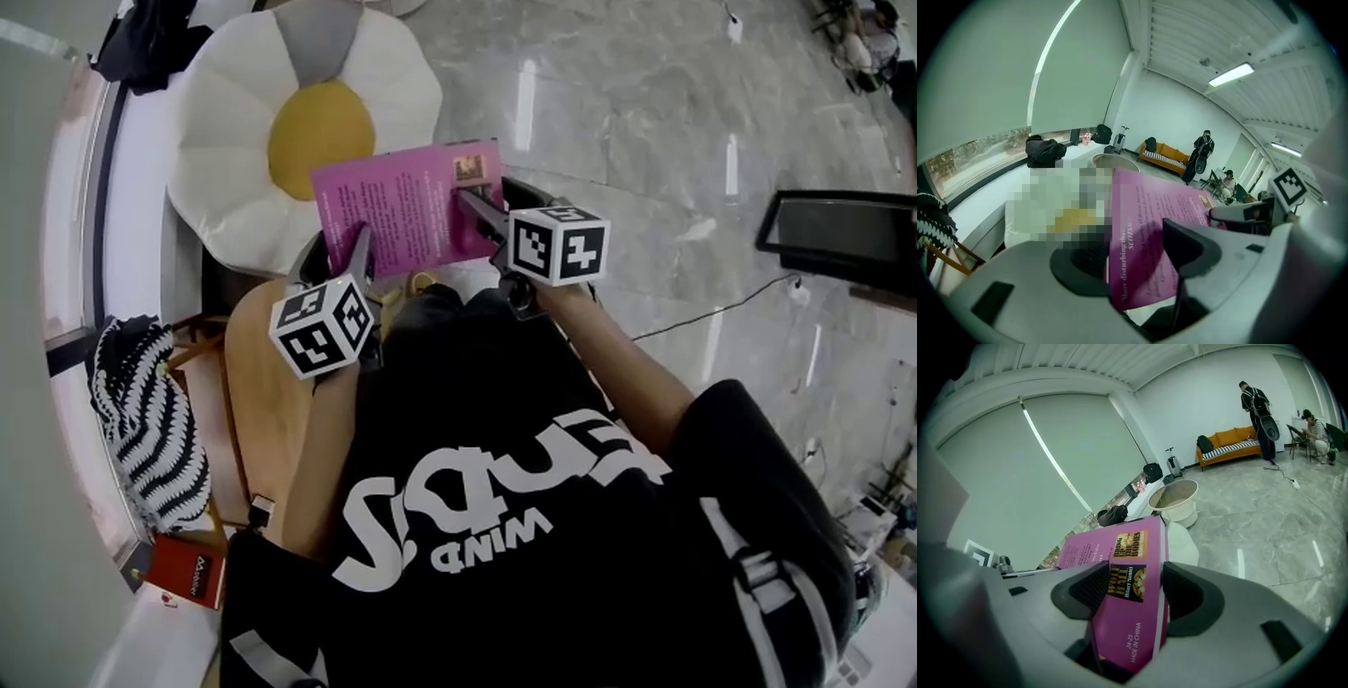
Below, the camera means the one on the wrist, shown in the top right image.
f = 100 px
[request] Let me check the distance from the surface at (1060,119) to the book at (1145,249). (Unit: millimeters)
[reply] 1275 mm
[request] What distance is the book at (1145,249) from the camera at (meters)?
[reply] 0.081 m
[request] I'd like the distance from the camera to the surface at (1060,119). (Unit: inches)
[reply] 33.9 in
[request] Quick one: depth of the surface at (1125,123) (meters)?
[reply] 2.943 m
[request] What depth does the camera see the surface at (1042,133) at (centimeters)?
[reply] 71.2 cm
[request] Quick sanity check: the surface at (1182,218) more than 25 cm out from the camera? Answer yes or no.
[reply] no
